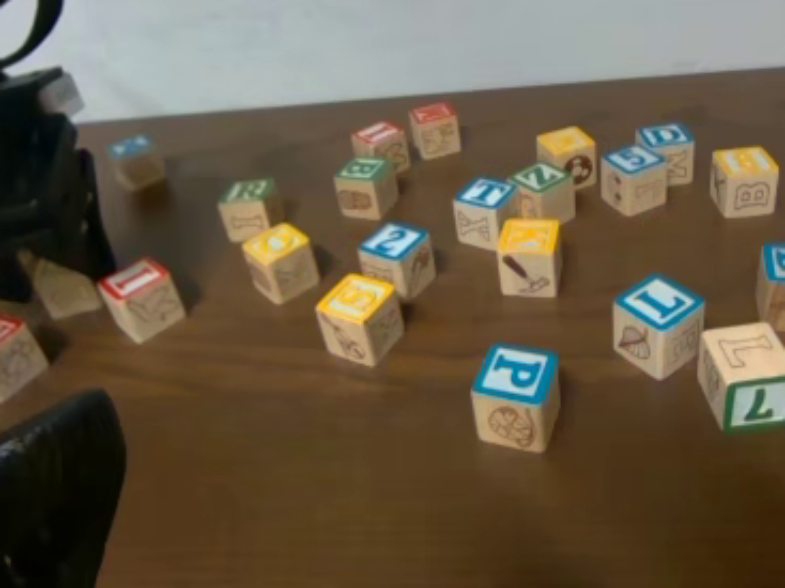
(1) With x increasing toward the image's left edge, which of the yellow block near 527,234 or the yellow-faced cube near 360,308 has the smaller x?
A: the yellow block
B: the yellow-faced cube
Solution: A: the yellow block
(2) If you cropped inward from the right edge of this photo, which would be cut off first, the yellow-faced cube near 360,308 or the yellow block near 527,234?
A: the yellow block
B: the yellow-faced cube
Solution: A: the yellow block
